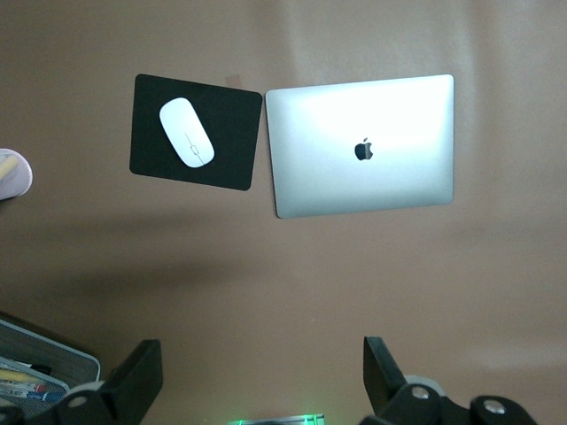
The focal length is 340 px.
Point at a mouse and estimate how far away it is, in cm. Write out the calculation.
Location: (186, 133)
Opposite edges: (169, 101), (202, 166)
Size in pixels = √((202 − 169)² + (166 − 101)²) = 73 px
Actual size ≈ 11.2 cm
Depth = focal length × actual size / size in pixels = 340 × 11.2 / 73 = 52.2 cm
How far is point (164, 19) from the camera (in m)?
0.527
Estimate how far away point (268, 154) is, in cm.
57.1
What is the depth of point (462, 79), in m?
0.547
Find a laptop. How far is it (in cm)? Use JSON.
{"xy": [361, 147], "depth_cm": 56.4}
